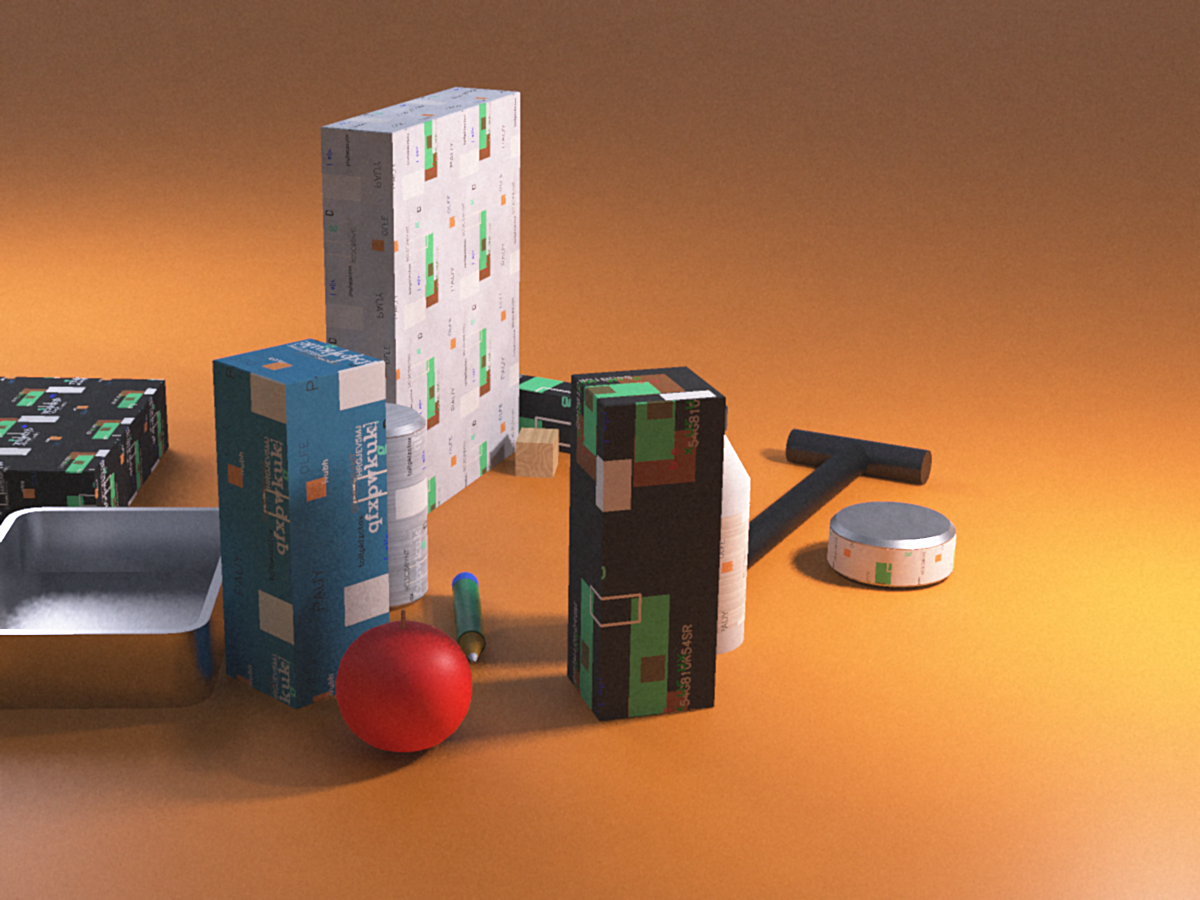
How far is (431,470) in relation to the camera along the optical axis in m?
1.46

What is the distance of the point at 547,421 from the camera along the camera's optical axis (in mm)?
1606

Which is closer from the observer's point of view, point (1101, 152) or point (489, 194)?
point (489, 194)

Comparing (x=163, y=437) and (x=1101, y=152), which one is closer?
(x=163, y=437)

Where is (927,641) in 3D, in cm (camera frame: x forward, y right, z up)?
(126.4, 20.4, -11.9)

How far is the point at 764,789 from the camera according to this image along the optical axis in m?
1.07

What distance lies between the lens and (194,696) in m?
1.16

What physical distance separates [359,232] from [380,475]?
0.27m

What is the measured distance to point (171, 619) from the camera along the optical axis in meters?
1.27

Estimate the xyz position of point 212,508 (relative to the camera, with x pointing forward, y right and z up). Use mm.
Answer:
(1336, -256, -39)

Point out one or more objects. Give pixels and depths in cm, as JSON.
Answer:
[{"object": "marker", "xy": [468, 615], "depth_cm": 124.7}]

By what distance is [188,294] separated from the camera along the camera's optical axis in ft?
6.82

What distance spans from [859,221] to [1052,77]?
1.44 meters

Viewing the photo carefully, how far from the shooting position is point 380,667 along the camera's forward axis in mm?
1075

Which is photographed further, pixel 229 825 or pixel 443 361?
pixel 443 361

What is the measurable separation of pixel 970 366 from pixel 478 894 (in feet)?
3.37

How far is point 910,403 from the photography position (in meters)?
1.75

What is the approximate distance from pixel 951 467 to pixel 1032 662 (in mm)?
372
